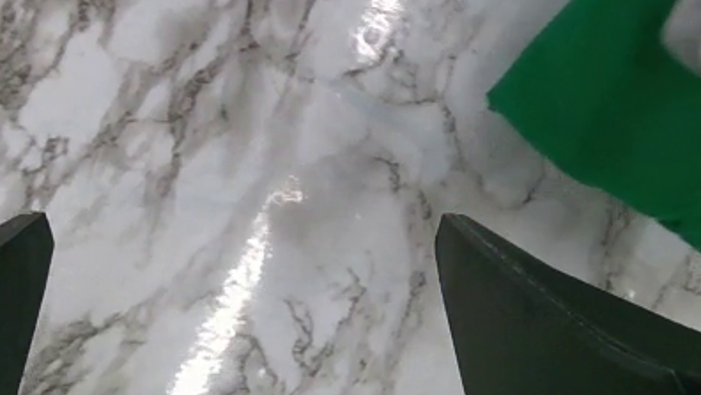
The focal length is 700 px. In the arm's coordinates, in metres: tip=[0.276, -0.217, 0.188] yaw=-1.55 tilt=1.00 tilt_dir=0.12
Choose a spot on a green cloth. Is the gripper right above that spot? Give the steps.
Green cloth: at (673, 142)
Spot straight below the gripper: (316, 226)
Offset right in the image ~ 0.129 m
Offset up in the image ~ 0.028 m
Image right, in the arm's axes = (cos(yaw), sin(yaw)) = (cos(-1.55), sin(-1.55)) = (0.021, -1.000)
Image up, in the arm's axes = (-sin(yaw), cos(yaw)) = (1.000, 0.021)
Move = offset right * image right + offset up * image up = 0.129 * (0.021, -1.000) + 0.028 * (1.000, 0.021) = (0.031, -0.128) m
Goal = tip + move = (0.276, -0.217) + (0.031, -0.128) = (0.307, -0.345) m
Distance to move = sqrt(0.031**2 + (-0.128)**2) = 0.132 m
Lined up (within 0.02 m)? 0.132 >= 0.02, so no
